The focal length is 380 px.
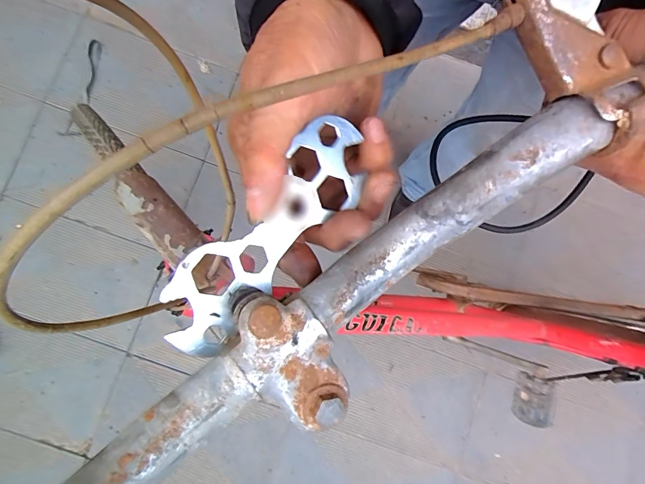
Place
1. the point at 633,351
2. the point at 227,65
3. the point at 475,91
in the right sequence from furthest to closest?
the point at 227,65, the point at 475,91, the point at 633,351

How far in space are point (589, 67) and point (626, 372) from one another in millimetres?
1200

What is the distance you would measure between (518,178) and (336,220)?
7.4 centimetres

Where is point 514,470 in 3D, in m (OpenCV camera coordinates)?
(0.613, 0.736, 1.264)

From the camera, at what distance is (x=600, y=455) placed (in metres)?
1.334

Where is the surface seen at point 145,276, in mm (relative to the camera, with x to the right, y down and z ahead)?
(-684, 135, 1399)

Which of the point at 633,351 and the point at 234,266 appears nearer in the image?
the point at 234,266

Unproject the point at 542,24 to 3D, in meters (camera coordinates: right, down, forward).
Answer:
(0.075, -0.075, 0.135)

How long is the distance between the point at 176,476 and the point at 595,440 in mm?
1384

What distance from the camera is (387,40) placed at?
0.644 ft

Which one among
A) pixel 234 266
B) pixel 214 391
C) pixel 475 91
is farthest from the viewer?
pixel 475 91

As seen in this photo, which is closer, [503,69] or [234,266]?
[234,266]

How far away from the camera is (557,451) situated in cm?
131.3

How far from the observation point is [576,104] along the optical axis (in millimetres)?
142

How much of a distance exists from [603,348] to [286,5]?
68.6 cm

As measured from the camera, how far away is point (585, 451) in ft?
4.357

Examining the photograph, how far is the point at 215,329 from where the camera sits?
15.9cm

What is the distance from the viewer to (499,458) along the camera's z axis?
125.5 centimetres

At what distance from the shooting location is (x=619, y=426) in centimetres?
138.2

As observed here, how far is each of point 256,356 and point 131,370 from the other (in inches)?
51.14

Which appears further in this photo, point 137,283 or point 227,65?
point 227,65

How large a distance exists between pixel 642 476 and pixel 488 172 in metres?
1.741

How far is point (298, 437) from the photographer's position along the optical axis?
1.138 meters
